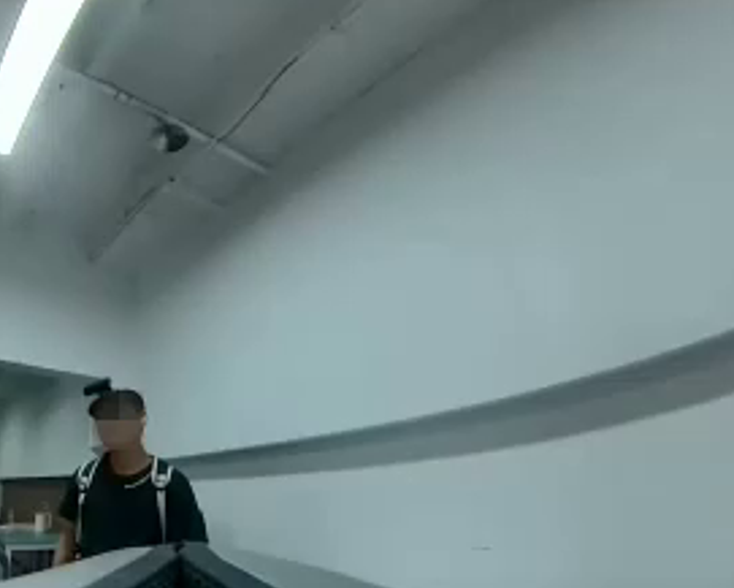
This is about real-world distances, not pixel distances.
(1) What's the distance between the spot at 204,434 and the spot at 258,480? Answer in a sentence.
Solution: The Euclidean distance from the spot at 204,434 to the spot at 258,480 measures 0.417 m.
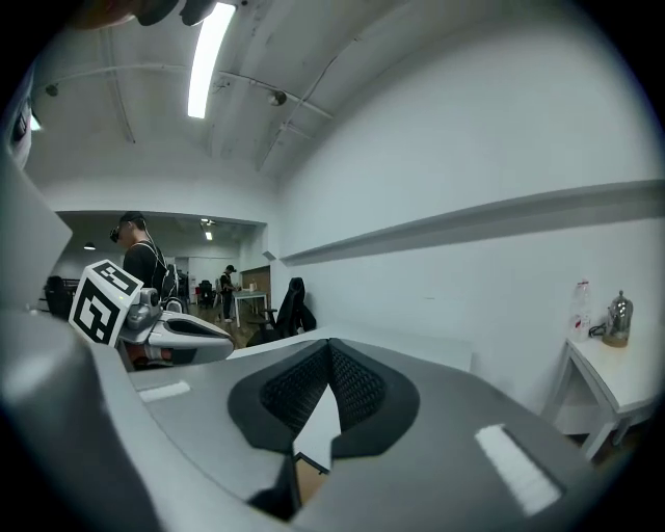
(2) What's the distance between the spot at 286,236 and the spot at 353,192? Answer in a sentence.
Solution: The Euclidean distance from the spot at 286,236 to the spot at 353,192 measures 1.408 m.
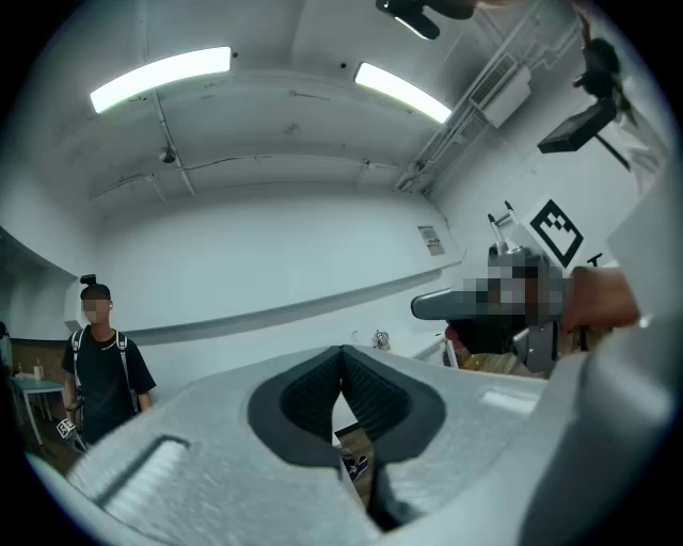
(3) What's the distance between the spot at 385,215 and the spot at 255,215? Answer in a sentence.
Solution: The Euclidean distance from the spot at 385,215 to the spot at 255,215 measures 1.763 m.
